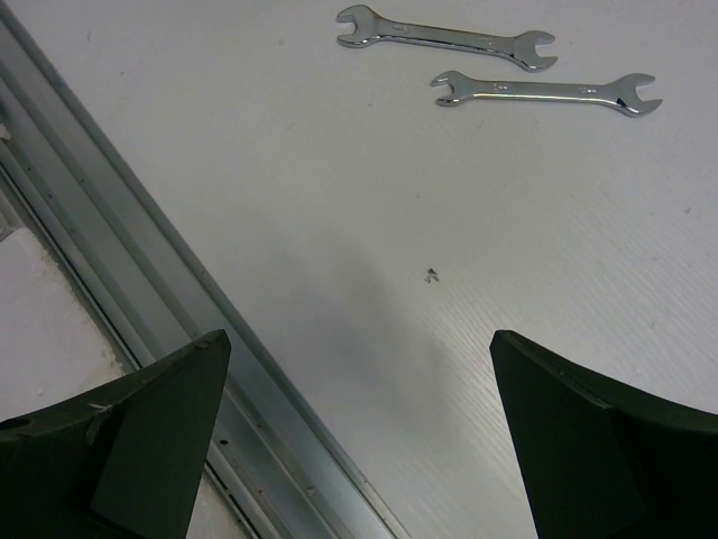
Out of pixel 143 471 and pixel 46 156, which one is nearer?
pixel 143 471

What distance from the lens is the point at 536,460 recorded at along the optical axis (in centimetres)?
11.3

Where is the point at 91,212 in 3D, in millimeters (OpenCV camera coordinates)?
(-213, -47, 340)

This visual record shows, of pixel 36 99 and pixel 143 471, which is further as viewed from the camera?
pixel 36 99

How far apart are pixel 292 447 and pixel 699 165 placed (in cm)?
32.5

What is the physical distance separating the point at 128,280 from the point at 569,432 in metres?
0.321

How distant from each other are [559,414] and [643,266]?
226mm

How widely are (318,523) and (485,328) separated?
6.46 inches

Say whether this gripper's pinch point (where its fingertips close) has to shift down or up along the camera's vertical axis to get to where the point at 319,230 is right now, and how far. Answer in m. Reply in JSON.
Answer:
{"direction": "up", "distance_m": 0.052}

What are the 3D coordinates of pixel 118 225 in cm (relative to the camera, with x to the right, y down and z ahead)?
(-18.8, -3.6, 33.4)

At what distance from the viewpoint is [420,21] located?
0.322 m

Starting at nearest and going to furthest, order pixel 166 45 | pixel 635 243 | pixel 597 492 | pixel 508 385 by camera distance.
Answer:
pixel 597 492 → pixel 508 385 → pixel 635 243 → pixel 166 45

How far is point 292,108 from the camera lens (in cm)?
32.0

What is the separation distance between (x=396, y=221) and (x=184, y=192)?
155 mm

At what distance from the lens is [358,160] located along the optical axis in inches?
12.12

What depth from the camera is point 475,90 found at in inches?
12.12

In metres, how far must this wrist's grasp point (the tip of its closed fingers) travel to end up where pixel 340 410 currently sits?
0.150

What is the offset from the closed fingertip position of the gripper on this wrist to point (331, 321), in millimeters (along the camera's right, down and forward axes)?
(-20, 9, 143)

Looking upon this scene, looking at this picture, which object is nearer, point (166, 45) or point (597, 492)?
point (597, 492)

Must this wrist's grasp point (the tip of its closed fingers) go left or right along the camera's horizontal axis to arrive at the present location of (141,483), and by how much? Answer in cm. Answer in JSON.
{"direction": "left", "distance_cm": 4.5}

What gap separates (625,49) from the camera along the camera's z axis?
11.97 inches

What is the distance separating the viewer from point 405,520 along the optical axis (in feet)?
0.878

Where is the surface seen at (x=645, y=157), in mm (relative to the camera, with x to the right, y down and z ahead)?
(187, -76, 290)

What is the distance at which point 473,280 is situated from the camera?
0.940 feet

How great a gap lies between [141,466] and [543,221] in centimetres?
26.7

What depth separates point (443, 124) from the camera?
0.306 meters

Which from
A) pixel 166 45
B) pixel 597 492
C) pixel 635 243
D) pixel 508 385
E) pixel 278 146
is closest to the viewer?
pixel 597 492
